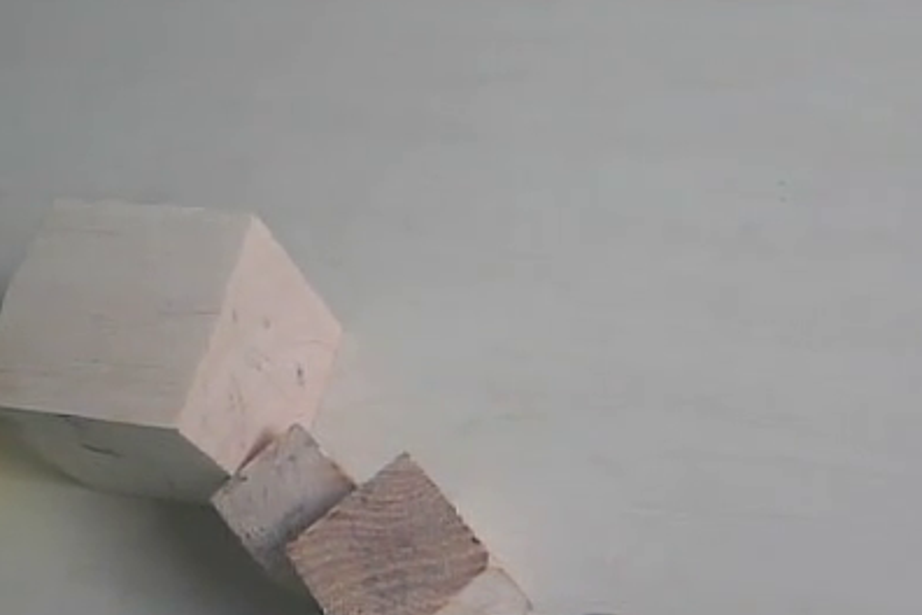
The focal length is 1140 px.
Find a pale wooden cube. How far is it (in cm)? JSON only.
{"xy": [161, 343], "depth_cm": 36.0}
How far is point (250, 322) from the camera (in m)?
0.379
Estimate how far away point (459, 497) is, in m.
0.403
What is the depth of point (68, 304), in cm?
37.8
